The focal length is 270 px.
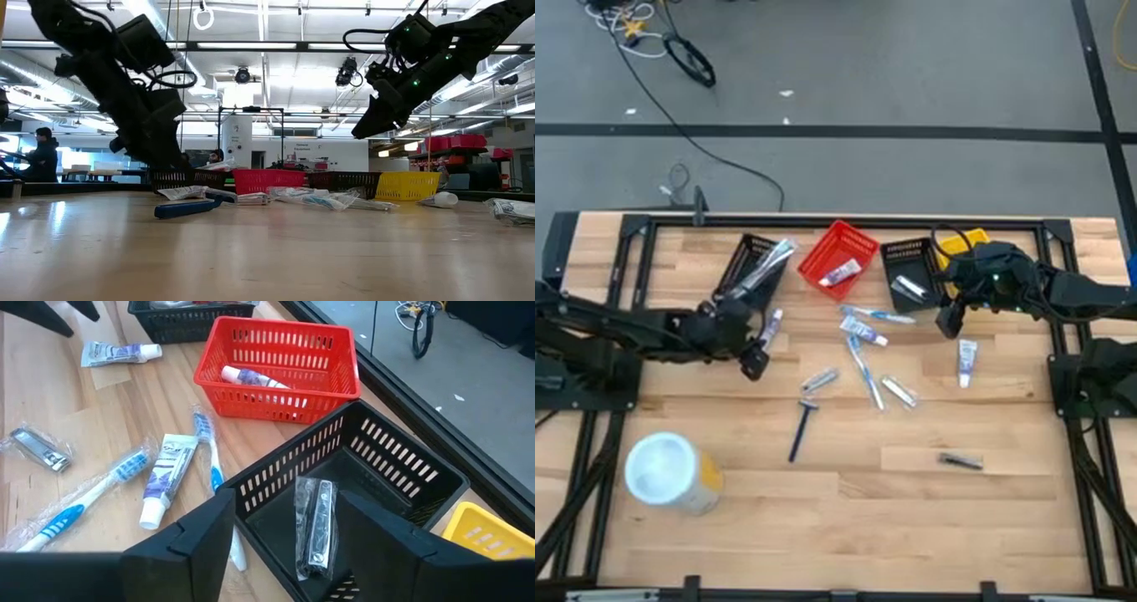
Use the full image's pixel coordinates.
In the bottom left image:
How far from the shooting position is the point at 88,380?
0.32 metres

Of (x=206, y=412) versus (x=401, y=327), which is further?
(x=401, y=327)

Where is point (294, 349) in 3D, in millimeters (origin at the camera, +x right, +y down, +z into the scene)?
(35, -123, 321)

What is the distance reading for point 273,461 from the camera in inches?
8.04

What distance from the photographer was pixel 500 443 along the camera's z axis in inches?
50.94

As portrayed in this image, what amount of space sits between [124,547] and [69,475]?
95mm

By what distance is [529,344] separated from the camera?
1646 millimetres

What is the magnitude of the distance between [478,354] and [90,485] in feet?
7.02

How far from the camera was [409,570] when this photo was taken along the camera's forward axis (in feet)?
0.20

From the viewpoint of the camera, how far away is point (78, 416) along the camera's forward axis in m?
0.29

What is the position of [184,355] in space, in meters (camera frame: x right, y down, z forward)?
(-0.105, -0.128, 0.354)

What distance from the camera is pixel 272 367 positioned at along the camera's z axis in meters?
0.34

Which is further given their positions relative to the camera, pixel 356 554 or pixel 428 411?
pixel 428 411

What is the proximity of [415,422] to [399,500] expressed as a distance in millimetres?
92

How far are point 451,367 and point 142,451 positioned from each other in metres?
1.87

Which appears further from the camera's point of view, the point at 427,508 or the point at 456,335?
the point at 456,335

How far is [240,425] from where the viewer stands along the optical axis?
0.951 ft
